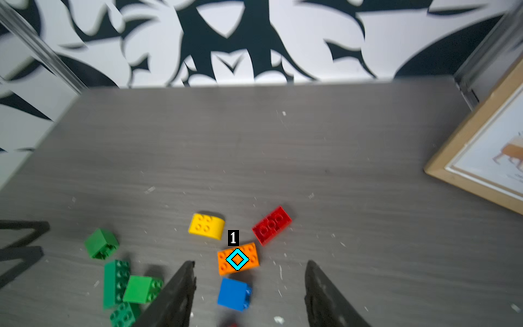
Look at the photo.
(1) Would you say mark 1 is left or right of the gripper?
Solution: Left
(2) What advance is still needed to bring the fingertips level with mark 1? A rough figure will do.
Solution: 13 cm
